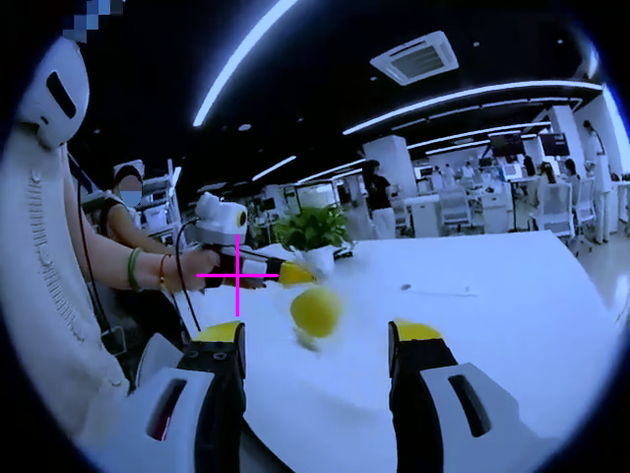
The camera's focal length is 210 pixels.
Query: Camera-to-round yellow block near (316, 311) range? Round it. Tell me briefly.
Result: About 28 cm from the camera.
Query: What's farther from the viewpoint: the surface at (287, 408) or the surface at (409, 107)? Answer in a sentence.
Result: The farther one is the surface at (409, 107).
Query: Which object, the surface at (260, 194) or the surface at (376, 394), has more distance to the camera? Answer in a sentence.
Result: The surface at (260, 194) is further away.
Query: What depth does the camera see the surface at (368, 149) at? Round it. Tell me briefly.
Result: Somewhere near 520 cm.
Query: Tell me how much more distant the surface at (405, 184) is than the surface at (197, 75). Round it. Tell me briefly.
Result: Estimated 328 cm.
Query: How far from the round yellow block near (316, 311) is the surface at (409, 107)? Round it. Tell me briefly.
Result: 442 cm
